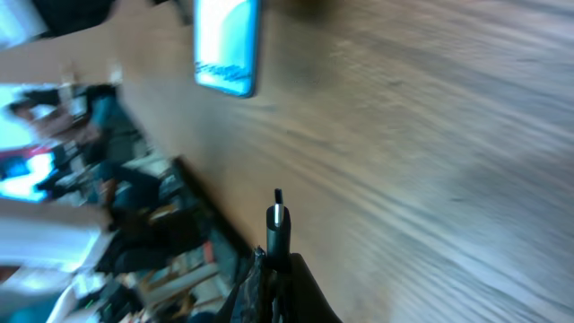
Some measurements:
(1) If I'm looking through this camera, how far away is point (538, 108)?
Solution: About 142 mm from the camera.
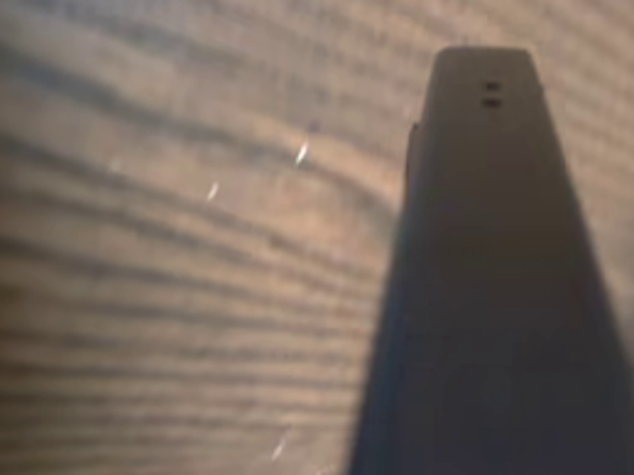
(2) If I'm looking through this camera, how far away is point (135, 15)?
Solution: About 109 mm from the camera.
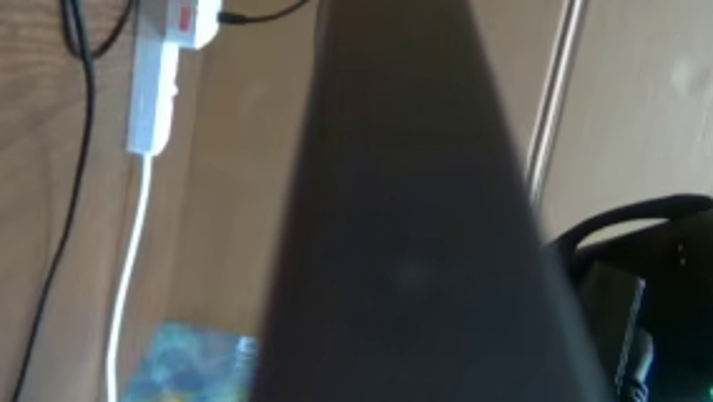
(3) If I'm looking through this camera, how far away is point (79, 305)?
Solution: About 614 mm from the camera.
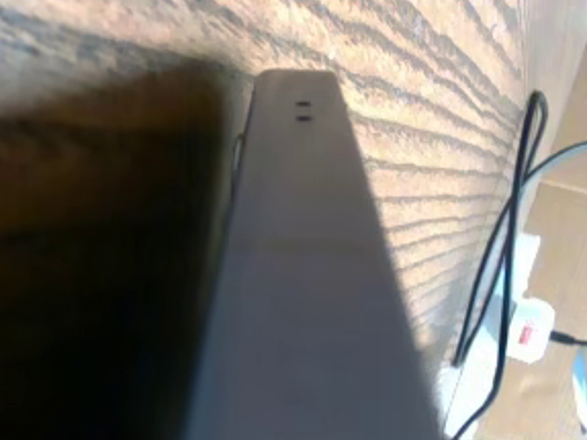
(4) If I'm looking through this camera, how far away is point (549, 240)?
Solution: About 975 mm from the camera.
